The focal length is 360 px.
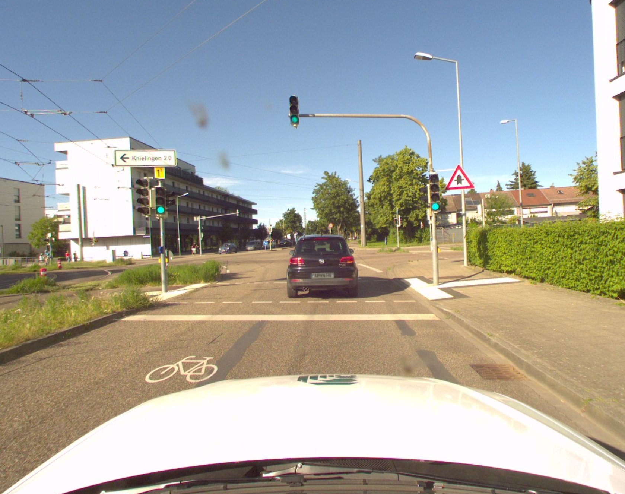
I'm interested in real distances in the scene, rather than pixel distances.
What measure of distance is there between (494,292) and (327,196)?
51.0 m

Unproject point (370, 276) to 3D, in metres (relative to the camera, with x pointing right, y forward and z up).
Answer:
(2.26, 13.96, -1.12)

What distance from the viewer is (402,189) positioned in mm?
39492

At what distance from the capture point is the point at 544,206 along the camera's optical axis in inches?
2290

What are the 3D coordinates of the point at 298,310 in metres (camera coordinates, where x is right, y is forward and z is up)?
(-0.30, 7.87, -1.35)

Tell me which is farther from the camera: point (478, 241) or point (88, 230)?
point (88, 230)

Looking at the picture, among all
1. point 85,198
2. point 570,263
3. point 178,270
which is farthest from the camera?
point 85,198

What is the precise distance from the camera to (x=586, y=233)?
742 centimetres

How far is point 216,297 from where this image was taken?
9897 mm

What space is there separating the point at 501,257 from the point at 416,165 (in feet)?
99.0

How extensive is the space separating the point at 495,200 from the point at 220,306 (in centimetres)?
5200

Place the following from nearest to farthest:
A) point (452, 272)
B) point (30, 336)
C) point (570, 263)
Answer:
point (30, 336), point (570, 263), point (452, 272)

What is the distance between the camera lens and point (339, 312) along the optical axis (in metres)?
7.56

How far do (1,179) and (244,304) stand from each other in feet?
226

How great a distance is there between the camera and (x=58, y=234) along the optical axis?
166 feet

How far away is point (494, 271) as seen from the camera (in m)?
12.4

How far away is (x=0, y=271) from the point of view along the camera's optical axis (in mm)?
31047

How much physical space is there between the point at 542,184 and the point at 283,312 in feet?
285

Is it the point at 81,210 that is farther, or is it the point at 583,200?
the point at 81,210

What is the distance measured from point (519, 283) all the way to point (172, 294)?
9.75 m

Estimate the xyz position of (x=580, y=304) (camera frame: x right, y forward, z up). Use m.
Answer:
(5.03, 6.67, -1.06)

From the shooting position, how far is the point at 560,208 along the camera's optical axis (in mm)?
57741

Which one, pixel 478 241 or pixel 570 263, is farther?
pixel 478 241
